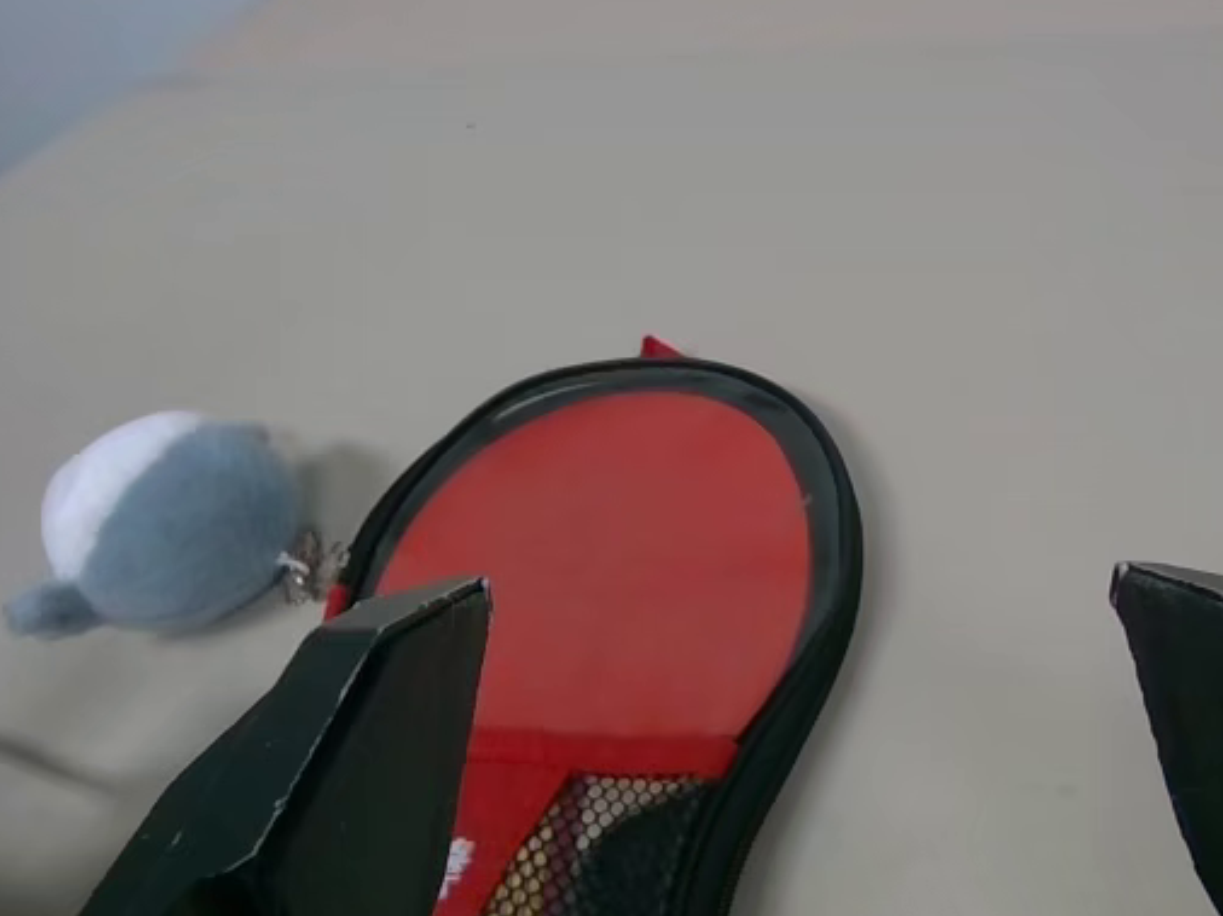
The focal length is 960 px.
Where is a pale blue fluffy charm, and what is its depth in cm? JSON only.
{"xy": [175, 516], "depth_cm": 30.6}
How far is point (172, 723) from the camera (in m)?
0.302
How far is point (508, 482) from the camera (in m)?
0.328
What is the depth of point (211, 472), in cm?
31.6
